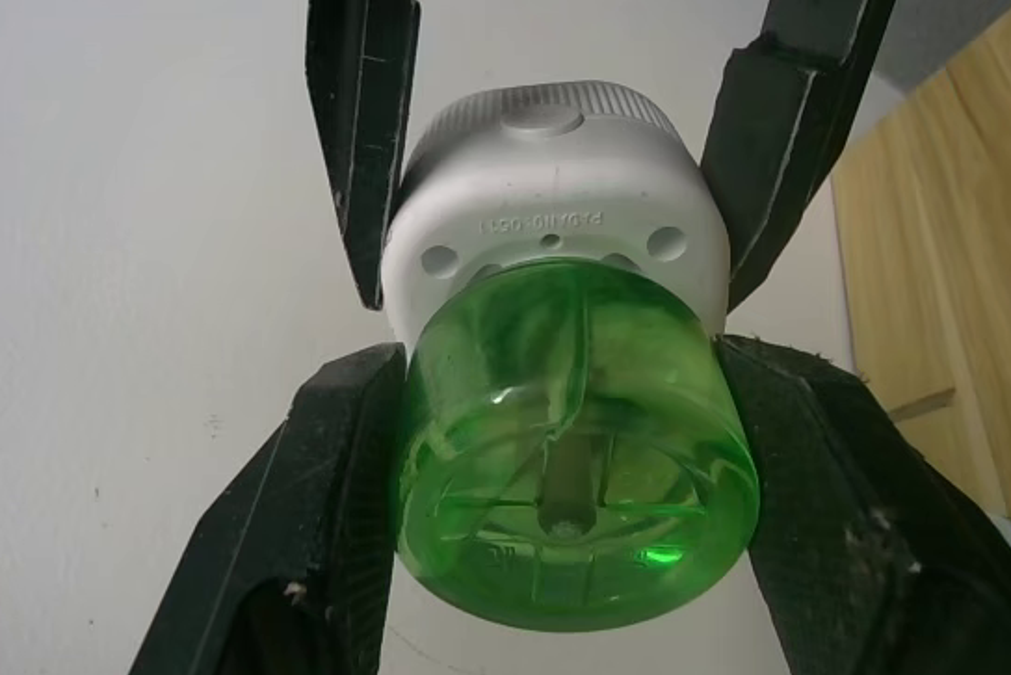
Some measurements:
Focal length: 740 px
the translucent green liquid bottle at (x=580, y=493) grip opening - 0.036 meters.
